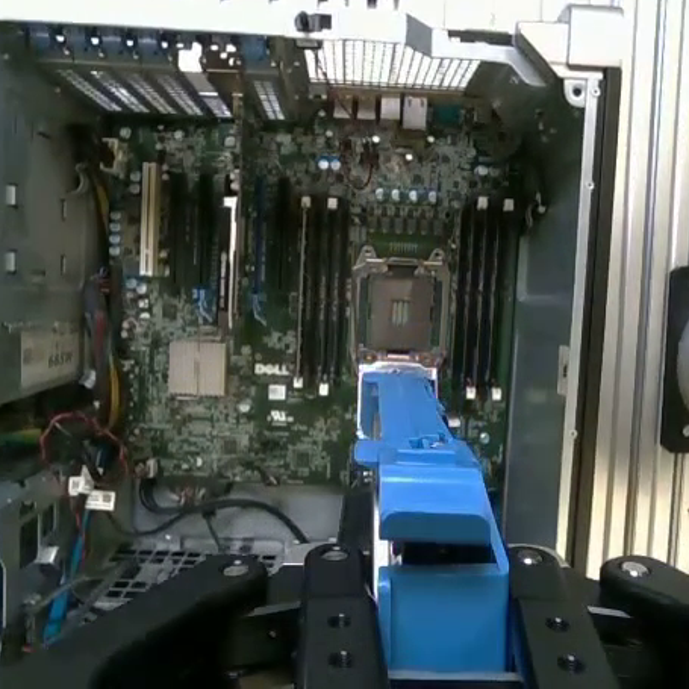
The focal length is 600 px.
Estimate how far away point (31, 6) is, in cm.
31.4
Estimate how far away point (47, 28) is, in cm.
32.1
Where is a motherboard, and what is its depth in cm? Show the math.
Position in the image: (291, 258)
Edge pixels: (119, 304), (513, 293)
Apparent size = √((513 - 119)² + (304 - 293)²) = 394 px
Actual size ≈ 31.6 cm
Distance from the camera = focal length × actual size / apparent size = 600 × 31.6 / 394 = 48.1 cm
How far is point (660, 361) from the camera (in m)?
0.524
